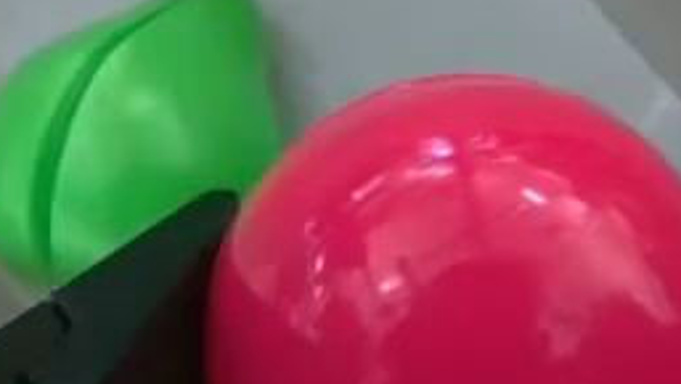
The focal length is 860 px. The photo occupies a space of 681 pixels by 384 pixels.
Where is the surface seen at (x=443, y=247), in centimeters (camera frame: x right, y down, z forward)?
(0.9, 0.4, 7.2)

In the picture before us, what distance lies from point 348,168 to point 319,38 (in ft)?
0.290

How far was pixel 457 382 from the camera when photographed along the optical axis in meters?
0.071

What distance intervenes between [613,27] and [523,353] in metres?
0.104

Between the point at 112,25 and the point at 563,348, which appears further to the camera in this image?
the point at 112,25

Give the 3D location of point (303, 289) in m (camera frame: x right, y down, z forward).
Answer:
(-0.003, 0.008, 0.075)

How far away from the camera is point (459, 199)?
7.3 centimetres

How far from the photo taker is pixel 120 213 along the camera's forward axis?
0.126 metres

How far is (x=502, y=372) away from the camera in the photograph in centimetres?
7.0

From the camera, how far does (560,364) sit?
0.070 meters

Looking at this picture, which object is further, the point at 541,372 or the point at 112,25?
the point at 112,25

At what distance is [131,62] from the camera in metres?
0.126

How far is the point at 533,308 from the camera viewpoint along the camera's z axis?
0.070 metres

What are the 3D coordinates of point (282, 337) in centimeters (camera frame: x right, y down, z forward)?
(-0.5, 1.2, 7.5)

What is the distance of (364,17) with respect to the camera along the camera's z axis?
0.161 m

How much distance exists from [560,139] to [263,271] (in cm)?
2.9

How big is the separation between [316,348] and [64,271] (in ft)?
0.219

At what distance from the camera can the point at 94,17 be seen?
6.53 inches

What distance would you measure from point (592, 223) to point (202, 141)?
0.071m

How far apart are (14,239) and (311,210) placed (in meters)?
0.069
